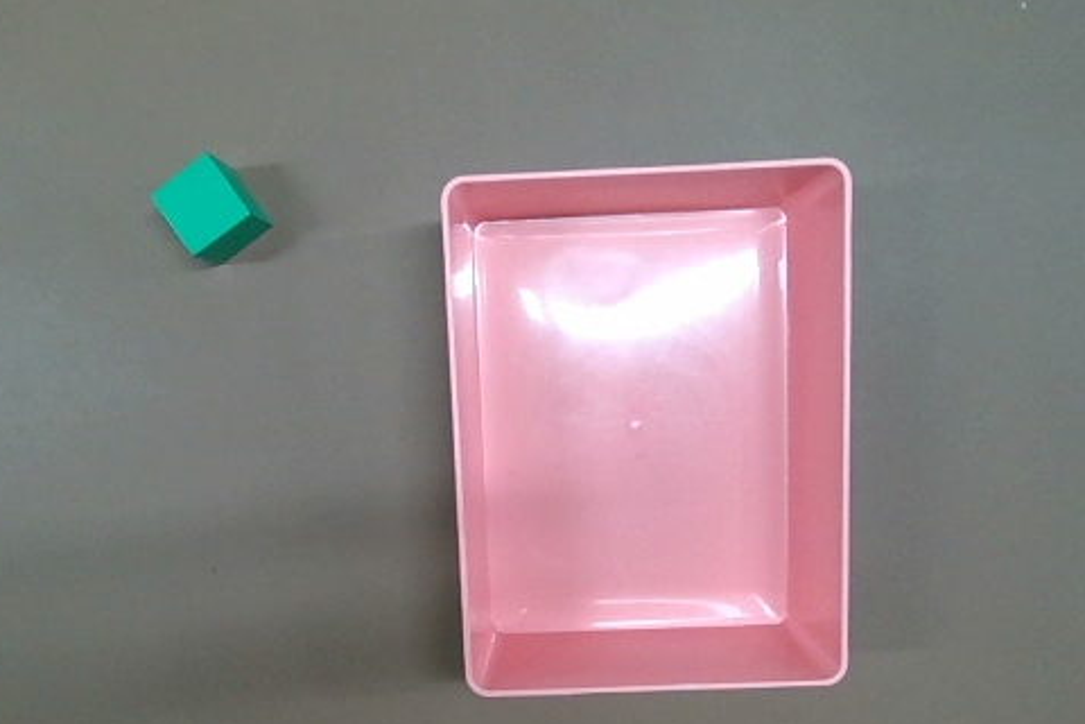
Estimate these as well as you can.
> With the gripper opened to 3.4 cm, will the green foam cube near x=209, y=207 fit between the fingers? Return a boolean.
False
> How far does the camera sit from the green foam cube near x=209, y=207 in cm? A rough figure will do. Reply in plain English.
The green foam cube near x=209, y=207 sits about 57 cm away.
